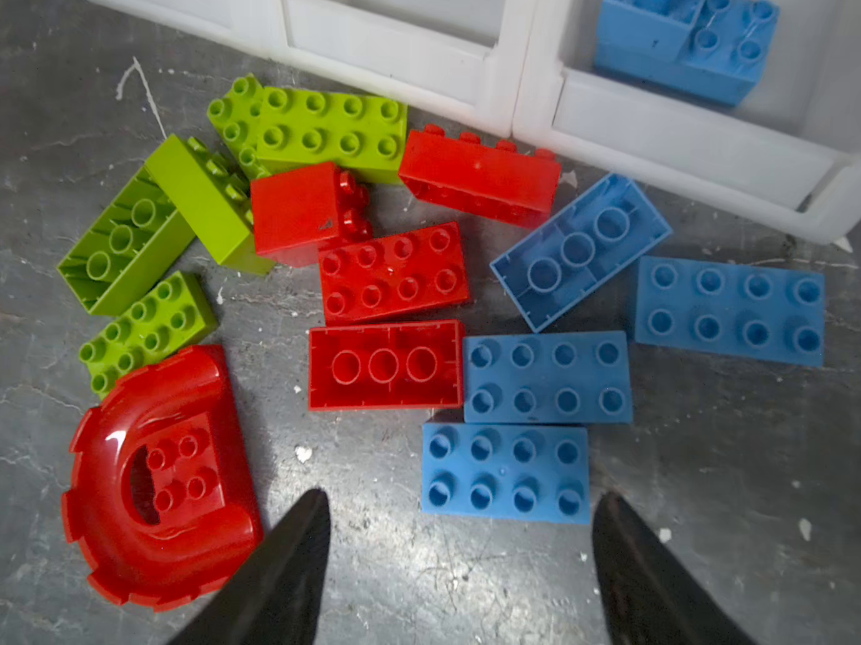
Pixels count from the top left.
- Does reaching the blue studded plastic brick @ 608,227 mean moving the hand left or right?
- Right.
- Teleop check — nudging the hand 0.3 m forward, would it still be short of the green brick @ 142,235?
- No.
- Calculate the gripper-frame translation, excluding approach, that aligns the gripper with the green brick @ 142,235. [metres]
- 0.155 m left, 0.010 m up.
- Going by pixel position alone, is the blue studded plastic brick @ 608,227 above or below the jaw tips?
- Above.
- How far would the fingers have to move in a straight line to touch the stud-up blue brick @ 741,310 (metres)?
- Roughly 0.124 m.
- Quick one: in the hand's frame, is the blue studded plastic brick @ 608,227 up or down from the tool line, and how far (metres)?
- 0.026 m up.
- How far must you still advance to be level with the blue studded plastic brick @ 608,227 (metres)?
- Roughly 0.096 m.
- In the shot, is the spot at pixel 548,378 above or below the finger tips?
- Above.
